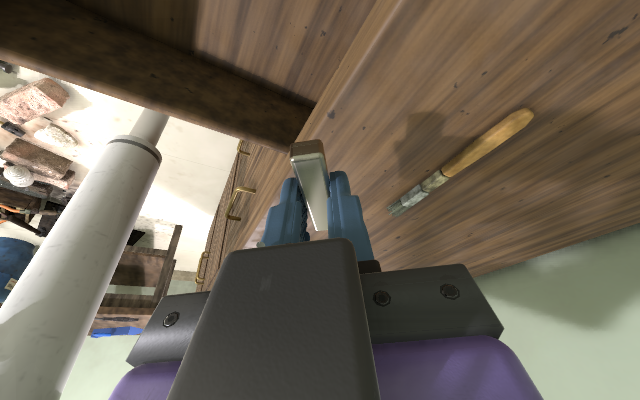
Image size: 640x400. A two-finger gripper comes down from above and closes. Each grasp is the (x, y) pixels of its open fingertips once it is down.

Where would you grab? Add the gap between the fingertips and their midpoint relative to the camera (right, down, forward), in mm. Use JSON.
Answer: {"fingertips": [[418, 169], [457, 178]], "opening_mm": 56, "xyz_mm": [130, -28, 264]}

